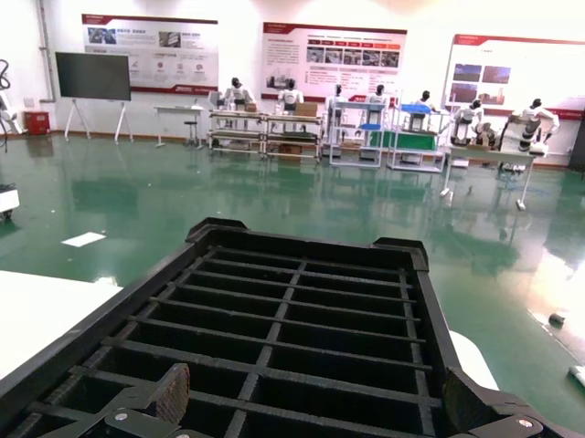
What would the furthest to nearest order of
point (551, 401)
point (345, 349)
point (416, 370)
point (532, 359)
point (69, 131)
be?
point (69, 131), point (532, 359), point (551, 401), point (345, 349), point (416, 370)

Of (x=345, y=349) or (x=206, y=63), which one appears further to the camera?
(x=206, y=63)

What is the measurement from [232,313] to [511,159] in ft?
14.331

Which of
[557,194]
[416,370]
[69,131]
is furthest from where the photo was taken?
[69,131]

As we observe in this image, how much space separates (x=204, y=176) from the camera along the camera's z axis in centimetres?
487.3

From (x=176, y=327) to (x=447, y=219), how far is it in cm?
382.6

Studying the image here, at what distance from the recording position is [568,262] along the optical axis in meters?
2.922

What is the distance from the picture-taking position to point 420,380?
0.974 feet

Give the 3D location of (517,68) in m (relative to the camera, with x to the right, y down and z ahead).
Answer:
(3.634, -2.484, 5.761)

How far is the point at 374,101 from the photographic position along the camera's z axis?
5.955m

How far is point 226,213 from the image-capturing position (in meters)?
3.459

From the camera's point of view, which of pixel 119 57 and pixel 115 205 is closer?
pixel 115 205

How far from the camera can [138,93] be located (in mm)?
6669

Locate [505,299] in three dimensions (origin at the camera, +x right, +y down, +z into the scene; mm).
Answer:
(1374, 512, 2307)

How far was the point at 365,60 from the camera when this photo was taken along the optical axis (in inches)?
238.07

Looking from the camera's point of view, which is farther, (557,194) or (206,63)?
(206,63)

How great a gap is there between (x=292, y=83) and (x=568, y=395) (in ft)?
19.087

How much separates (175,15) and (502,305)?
264.48 inches

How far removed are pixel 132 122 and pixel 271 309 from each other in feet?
24.194

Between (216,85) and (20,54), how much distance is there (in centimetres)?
333.9

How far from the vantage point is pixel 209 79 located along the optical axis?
6.472 metres

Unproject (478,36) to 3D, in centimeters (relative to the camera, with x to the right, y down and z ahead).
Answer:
(296.7, -297.7, 571.0)

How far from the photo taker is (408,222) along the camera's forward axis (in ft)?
11.827
